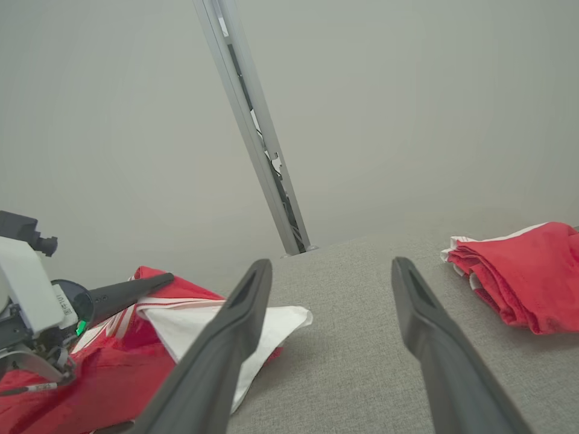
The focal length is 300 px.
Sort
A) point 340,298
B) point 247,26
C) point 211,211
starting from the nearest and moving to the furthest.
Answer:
point 340,298 < point 247,26 < point 211,211

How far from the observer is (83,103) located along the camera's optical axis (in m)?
0.677

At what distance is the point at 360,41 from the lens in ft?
2.028

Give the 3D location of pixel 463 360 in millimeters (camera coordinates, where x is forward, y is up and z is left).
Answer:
(64, -33, -40)

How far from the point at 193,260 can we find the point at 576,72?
103.3 centimetres

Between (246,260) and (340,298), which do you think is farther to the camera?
(246,260)

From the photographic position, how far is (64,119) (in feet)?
2.255

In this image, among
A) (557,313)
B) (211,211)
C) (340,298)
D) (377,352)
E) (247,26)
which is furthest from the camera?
(211,211)

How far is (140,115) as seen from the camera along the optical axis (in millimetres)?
685

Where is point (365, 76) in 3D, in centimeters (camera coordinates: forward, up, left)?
(64.0, 31.2, -16.7)

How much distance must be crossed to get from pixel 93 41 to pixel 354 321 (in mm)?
744

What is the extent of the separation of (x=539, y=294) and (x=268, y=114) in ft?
2.006

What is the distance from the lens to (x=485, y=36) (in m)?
0.589

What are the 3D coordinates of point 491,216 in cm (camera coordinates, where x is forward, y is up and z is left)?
(42.4, 0.1, -31.2)

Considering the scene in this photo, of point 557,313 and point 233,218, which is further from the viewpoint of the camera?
point 233,218

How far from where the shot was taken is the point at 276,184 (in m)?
0.744

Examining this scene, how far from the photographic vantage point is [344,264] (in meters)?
0.407

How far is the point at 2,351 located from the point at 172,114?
0.574 metres

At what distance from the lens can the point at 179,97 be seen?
26.51 inches

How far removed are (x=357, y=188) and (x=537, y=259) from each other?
51.2 cm

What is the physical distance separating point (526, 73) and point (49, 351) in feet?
2.998

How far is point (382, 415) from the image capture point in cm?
19.9
